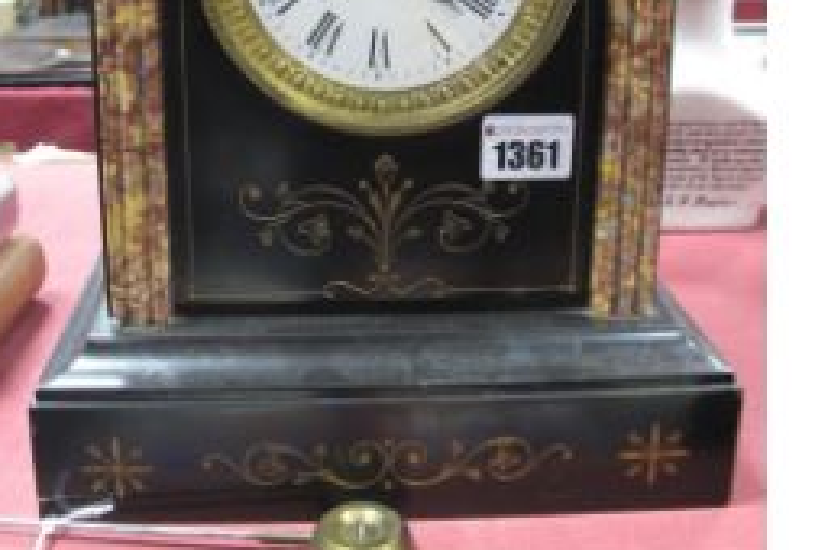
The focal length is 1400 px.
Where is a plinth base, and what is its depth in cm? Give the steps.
Pixel: (386, 412)
Opposite edges: (30, 412), (735, 412)
Size in pixels = 735 − 30 = 705 px
Real size ≈ 24.0 cm
Distance = focal length × real size / size in pixels = 1400 × 24.0 / 705 = 47.7 cm
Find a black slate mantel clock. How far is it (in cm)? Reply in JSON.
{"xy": [383, 50], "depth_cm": 49.1}
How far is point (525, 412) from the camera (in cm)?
47.6
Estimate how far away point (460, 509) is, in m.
0.48
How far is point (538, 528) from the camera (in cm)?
47.3
